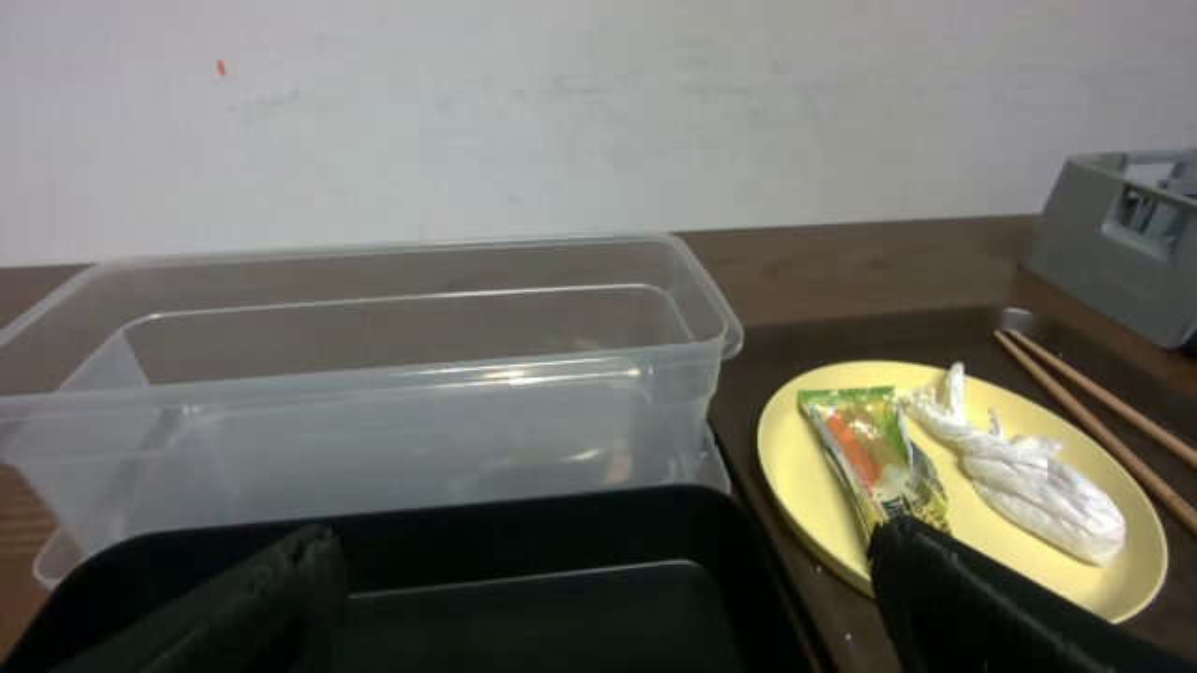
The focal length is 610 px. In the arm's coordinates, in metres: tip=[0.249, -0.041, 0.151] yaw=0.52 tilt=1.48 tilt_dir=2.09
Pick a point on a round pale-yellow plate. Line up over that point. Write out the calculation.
Round pale-yellow plate: at (1111, 589)
Where the gripper would land: below the picture
Offset right in the picture ≈ 0.229 m
Offset up in the picture ≈ 0.105 m
Picture right, in the arm's axes = (cos(yaw), sin(yaw)) = (cos(0.52), sin(0.52)) = (0.868, 0.497)
Picture up, in the arm's axes = (-sin(yaw), cos(yaw)) = (-0.497, 0.868)
Move = offset right * picture right + offset up * picture up = 0.229 * (0.868, 0.497) + 0.105 * (-0.497, 0.868) = (0.147, 0.205) m
Target = tip + move = (0.249, -0.041) + (0.147, 0.205) = (0.396, 0.164) m
Length of the move = sqrt(0.147^2 + 0.205^2) = 0.252 m
Lined up already (within 0.02 m)? 0.252 >= 0.02, so no
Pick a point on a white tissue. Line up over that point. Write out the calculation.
White tissue: at (1040, 494)
Where the gripper would land: below the picture
Offset right in the picture ≈ 0.214 m
Offset up in the picture ≈ 0.145 m
Picture right, in the arm's axes = (cos(yaw), sin(yaw)) = (cos(0.52), sin(0.52)) = (0.868, 0.497)
Picture up, in the arm's axes = (-sin(yaw), cos(yaw)) = (-0.497, 0.868)
Move = offset right * picture right + offset up * picture up = 0.214 * (0.868, 0.497) + 0.145 * (-0.497, 0.868) = (0.114, 0.232) m
Target = tip + move = (0.249, -0.041) + (0.114, 0.232) = (0.363, 0.191) m
Length of the move = sqrt(0.114^2 + 0.232^2) = 0.258 m
Lined up already (within 0.02 m)? 0.258 >= 0.02, so no
